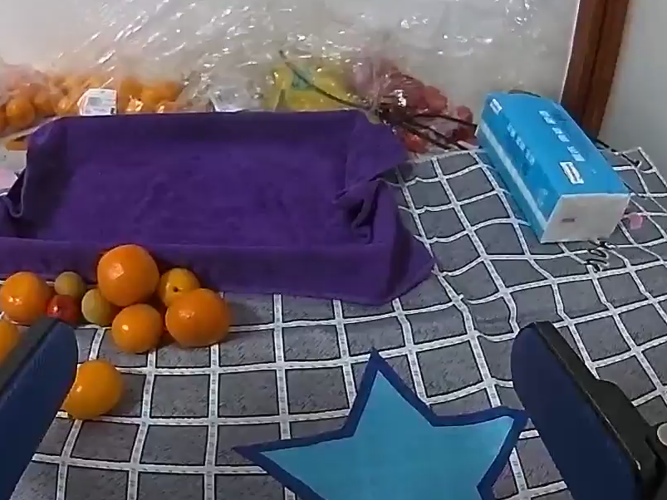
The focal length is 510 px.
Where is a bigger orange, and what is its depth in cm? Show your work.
Pixel: (125, 272)
Edge pixels: (117, 246), (136, 303)
Apparent size = sqrt((136 - 117)^2 + (303 - 246)^2) = 60 px
Actual size: about 4.0 cm
Depth = focal length * actual size / apparent size = 510 * 4.0 / 60 = 34.0 cm
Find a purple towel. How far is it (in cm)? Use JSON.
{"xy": [250, 200], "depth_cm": 45.5}
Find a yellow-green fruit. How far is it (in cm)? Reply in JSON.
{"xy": [98, 309], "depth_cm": 33.3}
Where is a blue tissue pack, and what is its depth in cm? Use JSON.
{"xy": [564, 185], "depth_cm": 37.3}
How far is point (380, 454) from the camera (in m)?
0.256
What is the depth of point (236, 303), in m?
0.362
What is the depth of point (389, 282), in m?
0.360
